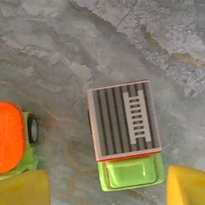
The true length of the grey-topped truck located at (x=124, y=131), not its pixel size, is 4.4 centimeters.
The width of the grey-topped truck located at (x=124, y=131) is 2.6 centimeters.
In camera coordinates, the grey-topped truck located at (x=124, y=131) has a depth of 12.3 centimeters.
